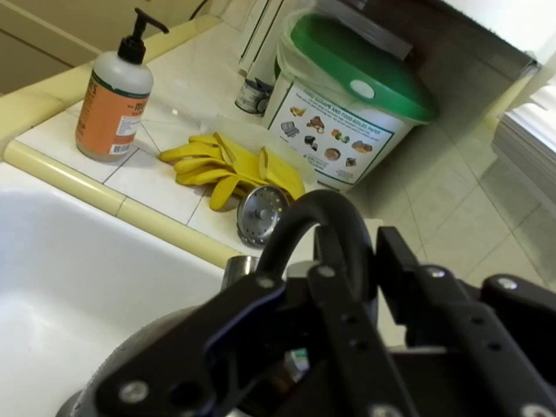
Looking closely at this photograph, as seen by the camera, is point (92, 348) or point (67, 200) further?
point (92, 348)

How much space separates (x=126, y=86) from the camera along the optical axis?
47.2 centimetres

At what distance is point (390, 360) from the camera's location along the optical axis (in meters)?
0.082

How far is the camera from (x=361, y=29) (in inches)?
34.02

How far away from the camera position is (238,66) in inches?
40.21

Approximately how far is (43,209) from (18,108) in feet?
0.453

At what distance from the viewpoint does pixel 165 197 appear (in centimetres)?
53.5

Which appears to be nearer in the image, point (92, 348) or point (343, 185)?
point (92, 348)

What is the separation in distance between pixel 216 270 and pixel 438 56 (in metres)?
0.635

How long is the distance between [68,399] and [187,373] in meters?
0.477

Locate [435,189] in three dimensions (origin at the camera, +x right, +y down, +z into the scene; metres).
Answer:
(0.223, -0.027, 0.601)

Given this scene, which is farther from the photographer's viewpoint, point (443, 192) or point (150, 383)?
point (443, 192)

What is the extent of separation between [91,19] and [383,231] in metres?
1.699

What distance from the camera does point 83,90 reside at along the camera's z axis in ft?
2.038

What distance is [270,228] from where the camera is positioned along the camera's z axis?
55.6 centimetres

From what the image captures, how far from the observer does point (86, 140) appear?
505 millimetres

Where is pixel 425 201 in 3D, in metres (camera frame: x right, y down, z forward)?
(0.213, -0.010, 0.613)
